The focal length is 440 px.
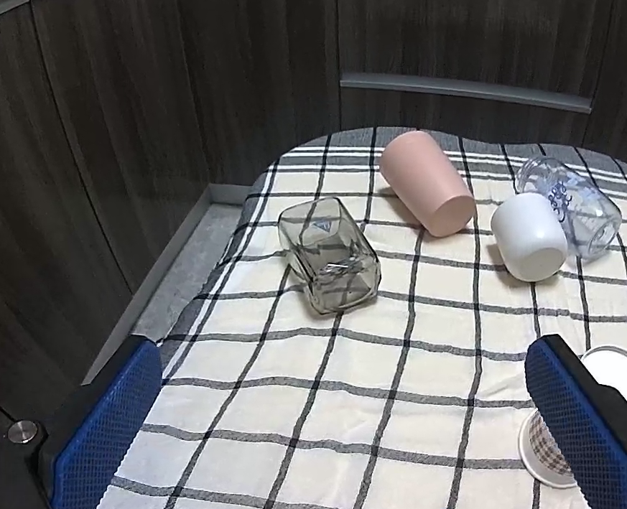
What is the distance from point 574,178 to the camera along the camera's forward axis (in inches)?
15.78

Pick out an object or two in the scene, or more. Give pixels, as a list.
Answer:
- cup (546, 452)

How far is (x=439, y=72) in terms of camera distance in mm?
879

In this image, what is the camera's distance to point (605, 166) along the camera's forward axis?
53.1 cm

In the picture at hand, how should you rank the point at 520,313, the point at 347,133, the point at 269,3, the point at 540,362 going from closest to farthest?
the point at 540,362
the point at 520,313
the point at 347,133
the point at 269,3

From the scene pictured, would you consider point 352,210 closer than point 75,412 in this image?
No

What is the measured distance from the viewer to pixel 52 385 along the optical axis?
68.7 centimetres

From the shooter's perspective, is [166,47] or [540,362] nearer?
[540,362]

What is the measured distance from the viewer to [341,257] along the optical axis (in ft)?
1.183

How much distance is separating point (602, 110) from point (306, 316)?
884 millimetres

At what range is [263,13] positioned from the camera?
2.860ft

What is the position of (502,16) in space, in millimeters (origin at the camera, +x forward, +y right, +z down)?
(751, 386, -487)

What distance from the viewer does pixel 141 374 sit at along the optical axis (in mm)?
97

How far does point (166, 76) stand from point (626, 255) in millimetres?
964

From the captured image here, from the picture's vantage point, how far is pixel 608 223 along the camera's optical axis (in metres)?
0.370

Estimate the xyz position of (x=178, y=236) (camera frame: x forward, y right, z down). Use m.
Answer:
(1.127, -0.357, -0.043)

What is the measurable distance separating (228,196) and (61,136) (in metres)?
0.653

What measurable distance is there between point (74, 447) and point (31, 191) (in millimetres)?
686
